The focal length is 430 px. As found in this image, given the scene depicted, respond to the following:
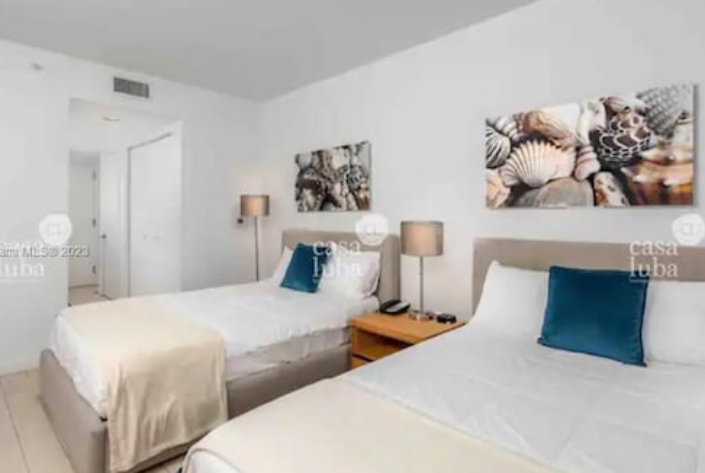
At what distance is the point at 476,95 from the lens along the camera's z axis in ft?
8.91

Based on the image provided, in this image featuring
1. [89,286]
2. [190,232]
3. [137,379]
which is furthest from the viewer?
[89,286]

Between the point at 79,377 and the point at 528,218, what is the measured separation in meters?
2.52

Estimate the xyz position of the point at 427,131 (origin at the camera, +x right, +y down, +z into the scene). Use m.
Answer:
(0.53, -0.73, 2.99)

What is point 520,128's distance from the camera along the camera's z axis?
8.13 feet

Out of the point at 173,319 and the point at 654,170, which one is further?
the point at 173,319

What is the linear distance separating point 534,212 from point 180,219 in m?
3.17

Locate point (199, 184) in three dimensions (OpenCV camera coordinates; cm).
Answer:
(-148, -49, 419)

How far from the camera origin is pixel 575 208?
2282 millimetres

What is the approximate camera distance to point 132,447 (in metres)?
1.83

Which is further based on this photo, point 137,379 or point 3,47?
point 3,47

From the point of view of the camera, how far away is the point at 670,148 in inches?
76.8

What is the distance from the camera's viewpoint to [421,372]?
5.26 feet

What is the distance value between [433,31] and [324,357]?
7.17 feet

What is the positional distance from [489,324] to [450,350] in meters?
0.43

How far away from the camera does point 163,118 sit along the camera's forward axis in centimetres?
406

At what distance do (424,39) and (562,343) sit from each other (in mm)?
2142

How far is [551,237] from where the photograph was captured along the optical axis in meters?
2.38

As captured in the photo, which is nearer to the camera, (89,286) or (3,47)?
(3,47)

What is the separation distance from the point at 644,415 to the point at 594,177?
1327mm

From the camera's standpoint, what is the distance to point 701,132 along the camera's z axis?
1.89 meters

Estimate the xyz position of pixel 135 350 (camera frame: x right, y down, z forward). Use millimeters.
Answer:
(-965, 512, 1910)

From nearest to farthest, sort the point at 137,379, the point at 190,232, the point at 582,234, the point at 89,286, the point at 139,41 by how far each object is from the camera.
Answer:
the point at 137,379, the point at 582,234, the point at 139,41, the point at 190,232, the point at 89,286
